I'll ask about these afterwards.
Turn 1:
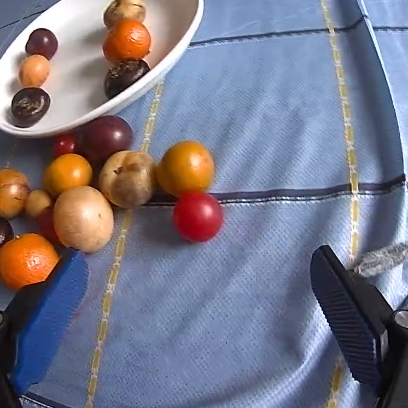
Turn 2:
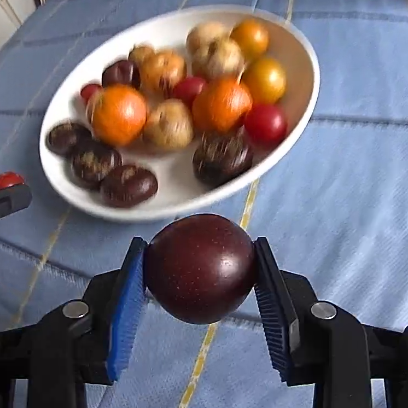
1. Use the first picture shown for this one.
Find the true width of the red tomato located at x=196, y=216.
3.0 cm.
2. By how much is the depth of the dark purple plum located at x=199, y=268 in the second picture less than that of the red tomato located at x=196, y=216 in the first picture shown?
9.3 cm.
